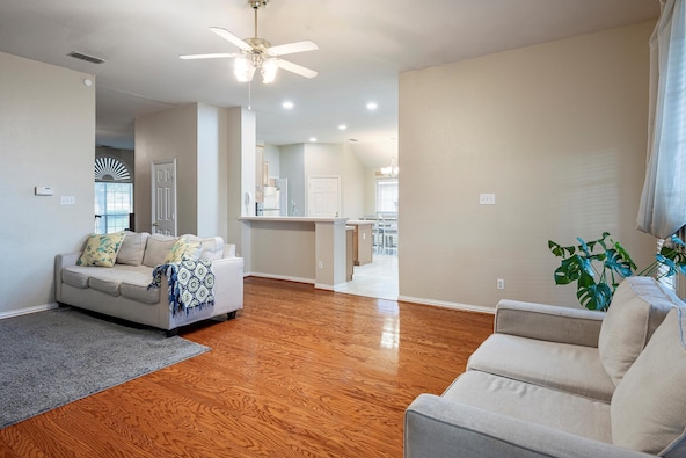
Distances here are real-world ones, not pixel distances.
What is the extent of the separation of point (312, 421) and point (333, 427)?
127 mm

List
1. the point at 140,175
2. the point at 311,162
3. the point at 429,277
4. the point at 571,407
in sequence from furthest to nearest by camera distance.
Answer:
the point at 311,162 > the point at 140,175 > the point at 429,277 > the point at 571,407

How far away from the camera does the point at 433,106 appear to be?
4618 mm

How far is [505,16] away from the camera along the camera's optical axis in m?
3.38

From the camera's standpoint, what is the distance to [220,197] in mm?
6545

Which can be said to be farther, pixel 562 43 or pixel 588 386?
pixel 562 43

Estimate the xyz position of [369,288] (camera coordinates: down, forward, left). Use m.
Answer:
(0.85, 5.70, -0.37)

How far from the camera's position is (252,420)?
7.19ft

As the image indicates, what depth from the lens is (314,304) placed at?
4.82 m

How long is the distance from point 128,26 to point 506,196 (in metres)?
4.06

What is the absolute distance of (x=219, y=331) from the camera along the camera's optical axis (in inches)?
149

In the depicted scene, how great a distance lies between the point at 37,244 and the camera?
4420 millimetres

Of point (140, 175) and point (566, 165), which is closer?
point (566, 165)

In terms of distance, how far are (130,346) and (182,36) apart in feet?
9.43

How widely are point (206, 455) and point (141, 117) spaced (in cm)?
673

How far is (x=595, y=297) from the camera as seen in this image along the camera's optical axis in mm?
2609

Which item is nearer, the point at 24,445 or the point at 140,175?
the point at 24,445

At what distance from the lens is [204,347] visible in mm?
3319

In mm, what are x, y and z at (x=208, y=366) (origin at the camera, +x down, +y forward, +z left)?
(1025, 2915, 1006)

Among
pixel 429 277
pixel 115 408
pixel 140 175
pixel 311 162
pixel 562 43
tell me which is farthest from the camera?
pixel 311 162

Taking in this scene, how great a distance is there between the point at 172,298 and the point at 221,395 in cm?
132

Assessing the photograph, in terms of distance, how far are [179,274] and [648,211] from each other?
11.9ft

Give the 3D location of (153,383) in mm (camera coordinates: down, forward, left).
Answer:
(1042, 2650, 1284)
